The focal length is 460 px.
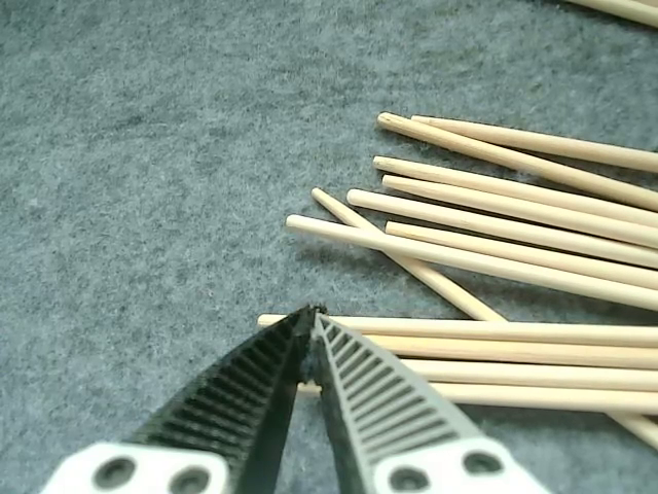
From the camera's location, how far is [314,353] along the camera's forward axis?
12.8 centimetres

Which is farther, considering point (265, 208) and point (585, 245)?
point (265, 208)

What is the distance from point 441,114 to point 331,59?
2.05 inches

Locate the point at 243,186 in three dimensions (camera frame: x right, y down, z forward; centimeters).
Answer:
(-3.4, -2.3, 18.1)

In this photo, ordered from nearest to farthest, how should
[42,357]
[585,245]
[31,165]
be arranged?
[585,245] → [42,357] → [31,165]

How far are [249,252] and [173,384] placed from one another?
54 mm

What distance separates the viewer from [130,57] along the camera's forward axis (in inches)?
8.57

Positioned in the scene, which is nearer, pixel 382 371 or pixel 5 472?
pixel 382 371

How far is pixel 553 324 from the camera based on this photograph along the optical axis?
0.133 m

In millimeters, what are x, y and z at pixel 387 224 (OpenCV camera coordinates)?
(20, -7, 157)

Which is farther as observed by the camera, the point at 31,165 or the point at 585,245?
the point at 31,165

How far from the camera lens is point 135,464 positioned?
7.3 cm

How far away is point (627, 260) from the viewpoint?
134mm

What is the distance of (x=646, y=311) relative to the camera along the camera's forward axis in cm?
13.4

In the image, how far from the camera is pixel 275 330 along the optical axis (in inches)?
4.81

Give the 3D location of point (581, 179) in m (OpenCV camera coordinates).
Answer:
(0.078, -0.021, 0.144)

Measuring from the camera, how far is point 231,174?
0.605 feet

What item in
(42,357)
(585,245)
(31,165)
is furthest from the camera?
(31,165)

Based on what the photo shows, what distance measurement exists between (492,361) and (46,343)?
0.167 metres

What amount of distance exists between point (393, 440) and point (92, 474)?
49 mm

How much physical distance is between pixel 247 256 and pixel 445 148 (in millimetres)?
81

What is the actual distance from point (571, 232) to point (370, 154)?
0.071 metres

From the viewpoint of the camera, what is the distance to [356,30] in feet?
0.617
